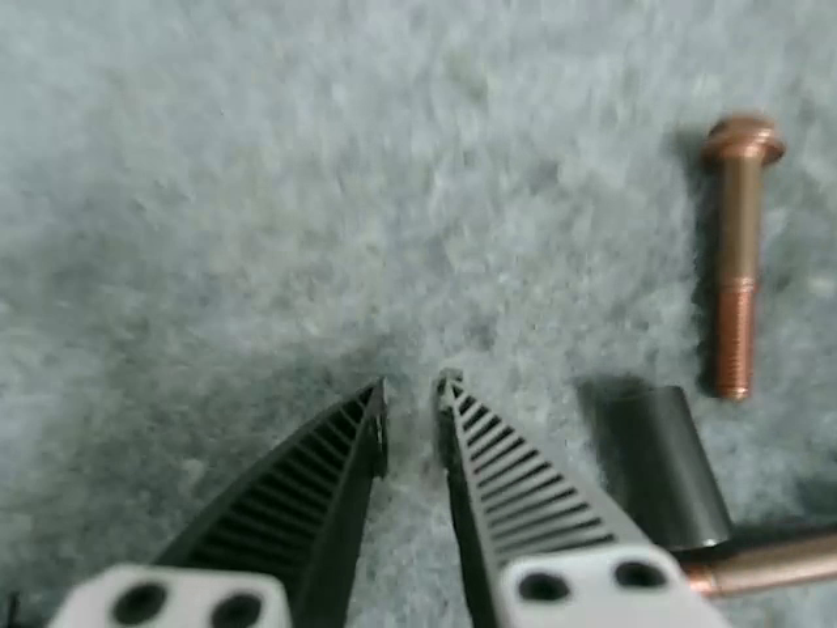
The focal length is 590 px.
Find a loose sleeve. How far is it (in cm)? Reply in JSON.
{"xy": [661, 465], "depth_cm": 12.8}
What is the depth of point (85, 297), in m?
0.176
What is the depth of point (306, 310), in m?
0.164
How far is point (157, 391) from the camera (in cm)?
16.3
